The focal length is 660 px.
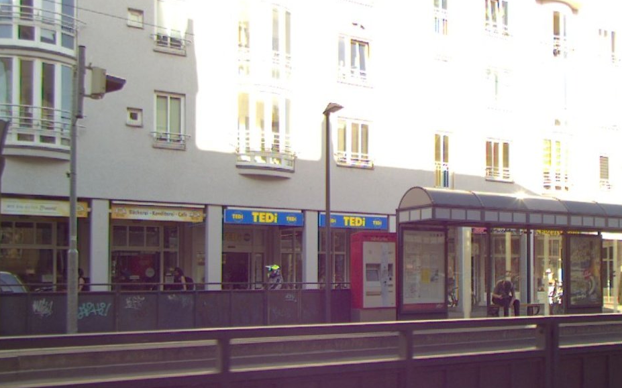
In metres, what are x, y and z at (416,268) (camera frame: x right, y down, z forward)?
(2.39, 1.61, 14.68)

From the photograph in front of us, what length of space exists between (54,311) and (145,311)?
60.2 inches

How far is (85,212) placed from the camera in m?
20.0

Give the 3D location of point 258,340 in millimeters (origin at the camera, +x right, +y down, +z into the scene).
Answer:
(-854, 2336, 10899)

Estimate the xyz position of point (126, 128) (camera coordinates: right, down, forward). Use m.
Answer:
(-5.21, -1.76, 19.42)

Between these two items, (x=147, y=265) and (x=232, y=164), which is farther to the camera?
(x=147, y=265)

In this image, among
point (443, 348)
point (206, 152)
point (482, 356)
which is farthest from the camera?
point (206, 152)

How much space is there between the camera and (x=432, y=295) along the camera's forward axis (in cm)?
1484

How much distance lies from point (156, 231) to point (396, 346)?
12.7m

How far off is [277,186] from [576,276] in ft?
31.3

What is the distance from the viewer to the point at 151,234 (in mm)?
25952

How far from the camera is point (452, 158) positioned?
81.4 ft

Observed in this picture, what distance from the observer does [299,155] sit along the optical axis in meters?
21.9

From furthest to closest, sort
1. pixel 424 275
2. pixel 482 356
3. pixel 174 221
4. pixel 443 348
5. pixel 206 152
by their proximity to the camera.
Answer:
pixel 174 221 > pixel 206 152 > pixel 424 275 > pixel 443 348 > pixel 482 356

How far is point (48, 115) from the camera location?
18.4 m

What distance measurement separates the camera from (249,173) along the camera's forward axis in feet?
68.9

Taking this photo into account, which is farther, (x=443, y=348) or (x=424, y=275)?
(x=424, y=275)

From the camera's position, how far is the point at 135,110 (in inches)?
776

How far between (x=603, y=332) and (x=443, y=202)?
15.7ft

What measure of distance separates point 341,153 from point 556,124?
34.2 ft

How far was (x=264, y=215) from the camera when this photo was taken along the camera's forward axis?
69.3ft

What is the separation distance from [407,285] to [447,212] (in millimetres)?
1917

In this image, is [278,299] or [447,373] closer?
[447,373]
